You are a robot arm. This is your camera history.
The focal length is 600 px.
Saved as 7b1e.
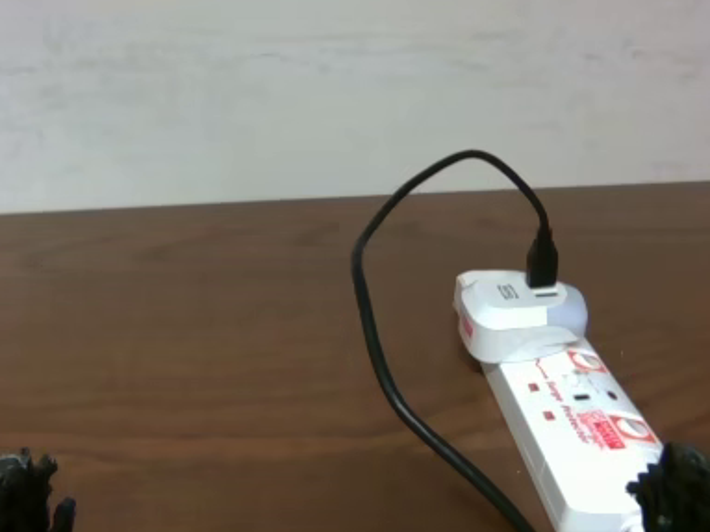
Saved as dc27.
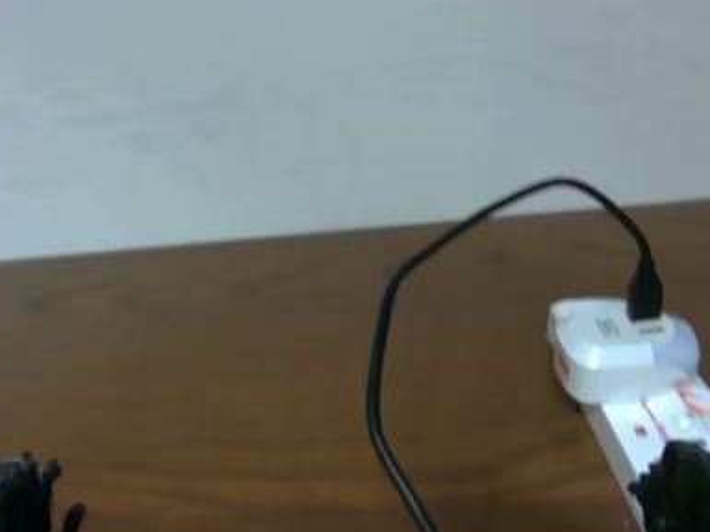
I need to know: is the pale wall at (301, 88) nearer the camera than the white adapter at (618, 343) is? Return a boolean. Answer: false
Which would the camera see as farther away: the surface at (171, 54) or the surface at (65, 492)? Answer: surface at (171, 54)
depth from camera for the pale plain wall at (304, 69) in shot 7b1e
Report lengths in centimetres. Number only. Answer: 55.6
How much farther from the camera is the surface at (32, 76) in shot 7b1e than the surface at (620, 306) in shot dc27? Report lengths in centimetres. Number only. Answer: 19.1
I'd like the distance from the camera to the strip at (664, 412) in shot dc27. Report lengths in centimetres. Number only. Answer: 31.0
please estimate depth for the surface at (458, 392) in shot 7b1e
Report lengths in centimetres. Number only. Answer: 35.5
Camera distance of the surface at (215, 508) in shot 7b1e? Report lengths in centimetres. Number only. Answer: 28.4
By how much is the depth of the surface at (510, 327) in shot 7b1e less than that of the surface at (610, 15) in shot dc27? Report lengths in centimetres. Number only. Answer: 18.8
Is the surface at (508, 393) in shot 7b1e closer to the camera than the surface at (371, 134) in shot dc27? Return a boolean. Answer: true
